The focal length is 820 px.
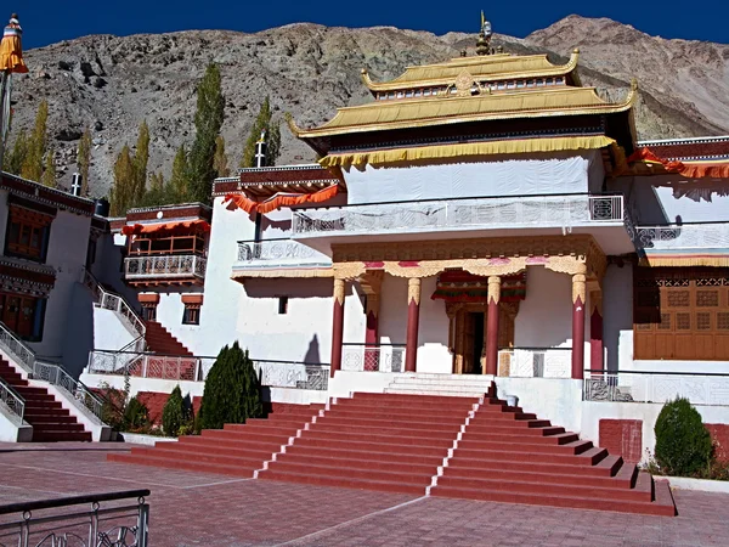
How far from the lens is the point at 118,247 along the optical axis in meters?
34.0

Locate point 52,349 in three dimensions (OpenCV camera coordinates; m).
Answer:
(-11.25, 2.74, 29.67)

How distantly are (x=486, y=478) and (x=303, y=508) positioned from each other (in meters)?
4.12

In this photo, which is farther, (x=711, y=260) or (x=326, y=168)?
(x=326, y=168)

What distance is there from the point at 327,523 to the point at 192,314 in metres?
20.8

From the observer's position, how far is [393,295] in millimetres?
24828

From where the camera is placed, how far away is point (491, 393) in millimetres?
19469

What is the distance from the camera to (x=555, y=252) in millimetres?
20453

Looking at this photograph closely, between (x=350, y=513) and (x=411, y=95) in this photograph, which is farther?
(x=411, y=95)

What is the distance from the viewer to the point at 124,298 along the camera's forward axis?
32812 mm

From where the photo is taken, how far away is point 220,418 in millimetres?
21344

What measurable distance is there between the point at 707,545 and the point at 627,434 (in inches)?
313

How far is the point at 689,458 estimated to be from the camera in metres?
17.5

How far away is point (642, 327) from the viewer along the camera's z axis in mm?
22172

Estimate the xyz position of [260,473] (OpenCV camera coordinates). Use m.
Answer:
(-2.11, 4.06, 16.70)

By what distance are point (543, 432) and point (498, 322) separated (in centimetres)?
526

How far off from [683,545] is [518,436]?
6.03 meters

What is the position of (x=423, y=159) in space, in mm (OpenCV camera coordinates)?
(1677, -3232, 23391)

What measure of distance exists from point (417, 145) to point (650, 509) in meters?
12.7

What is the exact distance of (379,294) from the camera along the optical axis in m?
24.9

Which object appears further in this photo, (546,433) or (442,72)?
(442,72)

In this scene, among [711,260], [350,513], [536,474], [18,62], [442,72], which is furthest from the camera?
[442,72]

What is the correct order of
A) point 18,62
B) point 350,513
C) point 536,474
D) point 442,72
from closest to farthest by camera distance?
point 350,513, point 536,474, point 18,62, point 442,72
